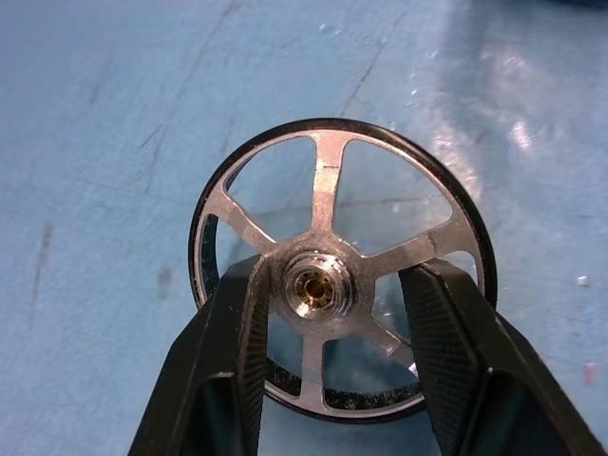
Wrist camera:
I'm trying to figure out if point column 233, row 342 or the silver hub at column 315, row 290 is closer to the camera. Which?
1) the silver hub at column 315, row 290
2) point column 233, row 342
2) point column 233, row 342
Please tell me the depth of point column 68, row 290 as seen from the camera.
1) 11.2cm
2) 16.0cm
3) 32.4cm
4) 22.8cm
2) 16.0cm
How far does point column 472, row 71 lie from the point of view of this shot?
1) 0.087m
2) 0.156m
2) 0.156m
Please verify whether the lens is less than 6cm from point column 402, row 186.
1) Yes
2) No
2) No
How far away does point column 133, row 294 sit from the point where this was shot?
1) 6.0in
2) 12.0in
1) 6.0in
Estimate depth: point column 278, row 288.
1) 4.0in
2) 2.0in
1) 4.0in
